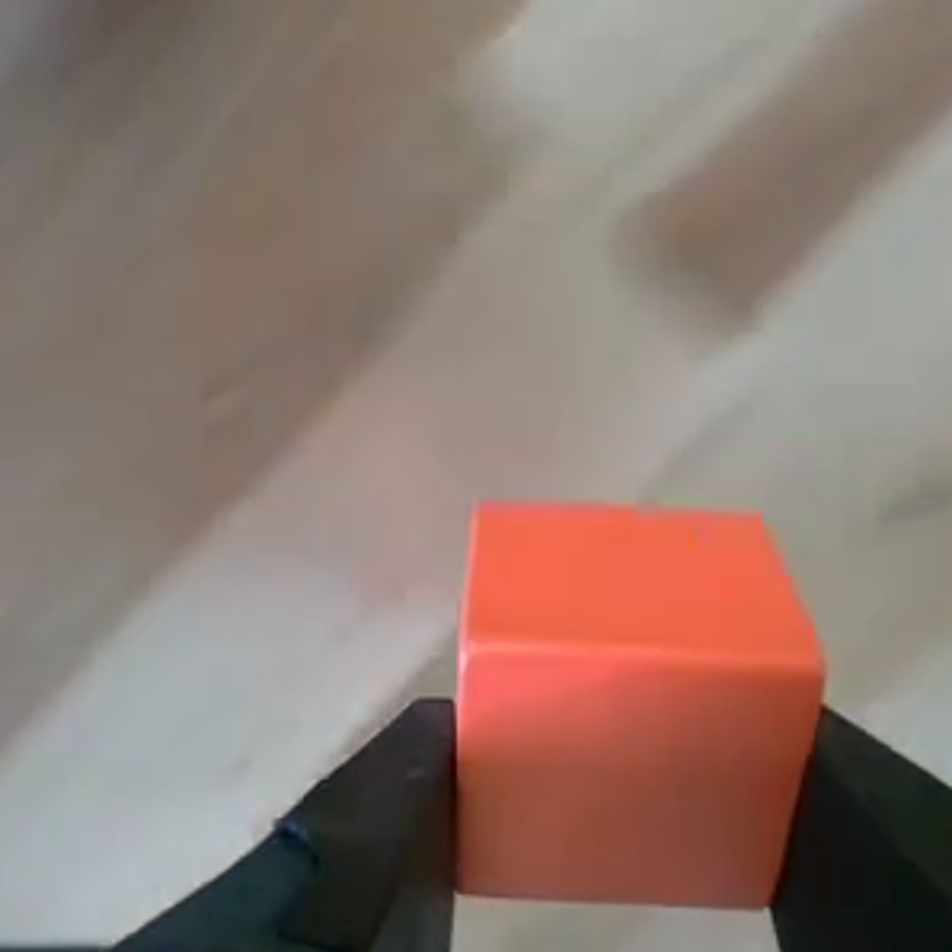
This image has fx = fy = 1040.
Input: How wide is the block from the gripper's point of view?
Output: about 3.0 cm
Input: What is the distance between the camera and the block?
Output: about 8.7 cm
